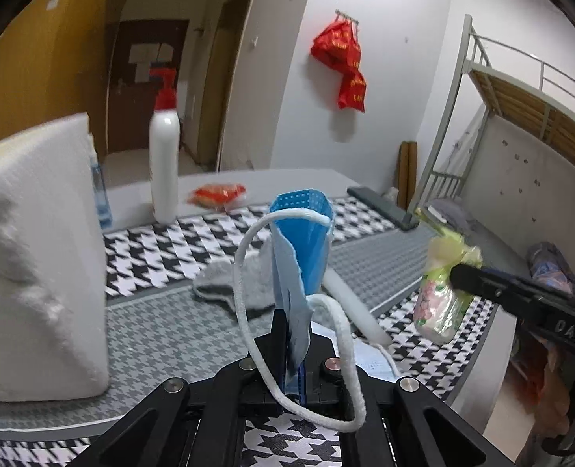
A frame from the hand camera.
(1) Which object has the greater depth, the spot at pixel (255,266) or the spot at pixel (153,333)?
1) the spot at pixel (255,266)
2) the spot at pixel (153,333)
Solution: 1
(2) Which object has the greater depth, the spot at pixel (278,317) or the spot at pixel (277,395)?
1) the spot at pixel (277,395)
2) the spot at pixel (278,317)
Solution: 2
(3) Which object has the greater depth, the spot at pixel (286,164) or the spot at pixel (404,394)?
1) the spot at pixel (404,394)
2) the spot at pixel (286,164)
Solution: 2
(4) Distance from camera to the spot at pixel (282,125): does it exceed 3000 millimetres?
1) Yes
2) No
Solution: 2
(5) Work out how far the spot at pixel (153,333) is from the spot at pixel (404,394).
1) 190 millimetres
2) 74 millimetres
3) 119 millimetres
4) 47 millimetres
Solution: 1
